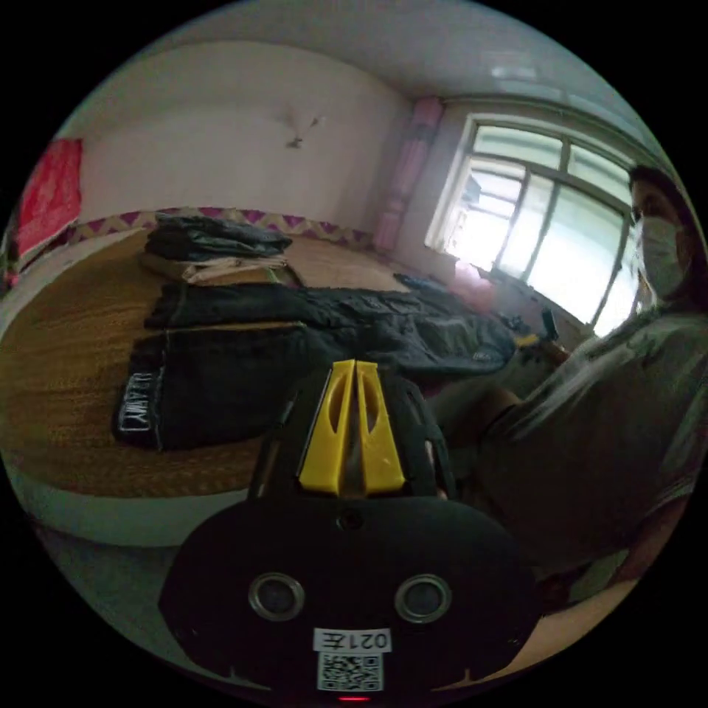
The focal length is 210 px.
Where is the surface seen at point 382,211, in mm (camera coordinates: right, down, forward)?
(306, -1828, 2189)

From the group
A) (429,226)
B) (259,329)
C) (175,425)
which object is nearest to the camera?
(175,425)

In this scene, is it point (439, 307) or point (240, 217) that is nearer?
point (439, 307)

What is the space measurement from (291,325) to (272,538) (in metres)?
0.356

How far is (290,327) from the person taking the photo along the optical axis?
0.355 metres

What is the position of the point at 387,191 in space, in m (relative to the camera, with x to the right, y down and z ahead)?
(0.373, -2.088, 2.083)

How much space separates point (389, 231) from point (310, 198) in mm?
967

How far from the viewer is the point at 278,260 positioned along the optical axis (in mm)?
648

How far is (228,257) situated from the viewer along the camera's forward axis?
0.471m

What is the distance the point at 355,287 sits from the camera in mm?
730

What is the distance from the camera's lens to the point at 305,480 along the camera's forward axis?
0.199 feet

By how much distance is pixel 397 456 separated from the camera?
6.8 centimetres

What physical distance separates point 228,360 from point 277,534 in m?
0.250

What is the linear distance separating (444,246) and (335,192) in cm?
134.8

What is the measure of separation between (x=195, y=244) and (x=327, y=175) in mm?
2178

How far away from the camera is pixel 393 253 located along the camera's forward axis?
2.289 m

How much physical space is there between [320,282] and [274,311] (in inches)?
12.51

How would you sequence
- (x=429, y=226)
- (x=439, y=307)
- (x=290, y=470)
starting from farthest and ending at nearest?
(x=429, y=226) > (x=439, y=307) > (x=290, y=470)

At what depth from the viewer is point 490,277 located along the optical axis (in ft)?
5.145

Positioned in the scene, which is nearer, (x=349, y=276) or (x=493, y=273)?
(x=349, y=276)

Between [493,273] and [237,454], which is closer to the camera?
[237,454]

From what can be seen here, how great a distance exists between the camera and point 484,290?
1324 millimetres

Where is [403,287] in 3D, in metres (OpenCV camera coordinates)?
(0.237, -0.369, 1.019)
